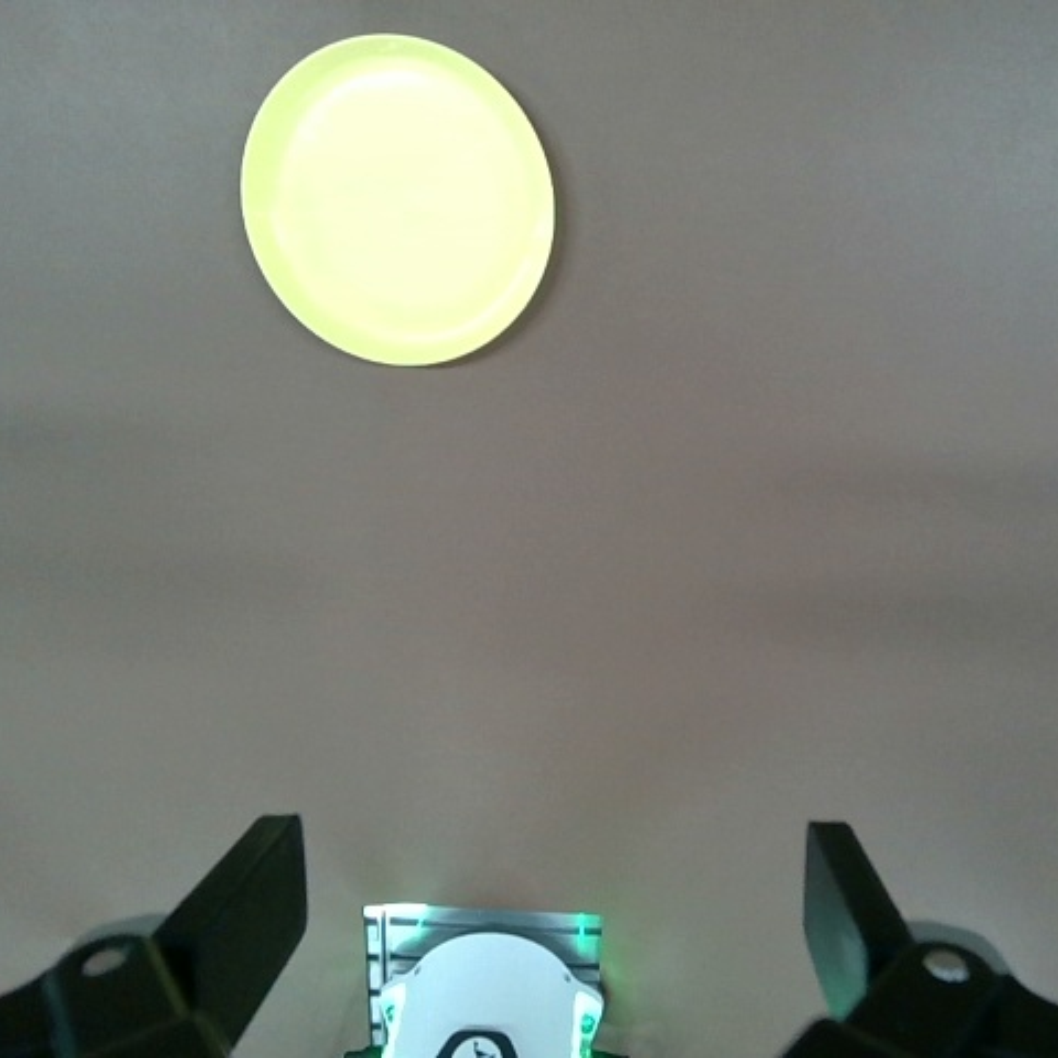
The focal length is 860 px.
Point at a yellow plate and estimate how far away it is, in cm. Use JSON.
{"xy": [397, 177], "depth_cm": 51.4}
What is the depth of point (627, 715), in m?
0.637
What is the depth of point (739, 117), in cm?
50.7
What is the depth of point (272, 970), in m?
0.136
